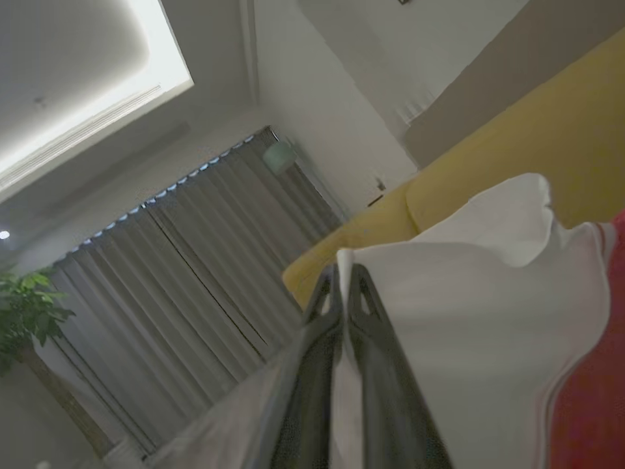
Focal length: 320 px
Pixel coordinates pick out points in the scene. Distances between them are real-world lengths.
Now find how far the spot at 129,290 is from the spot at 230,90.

2.14 meters.

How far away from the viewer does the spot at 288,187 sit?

3.50 meters.

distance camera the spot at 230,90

3.05 meters.

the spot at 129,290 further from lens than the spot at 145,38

Yes.

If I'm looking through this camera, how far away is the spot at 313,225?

3.48 meters.

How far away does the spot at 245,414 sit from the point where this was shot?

2.22 meters.

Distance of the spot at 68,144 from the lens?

2.43 meters.

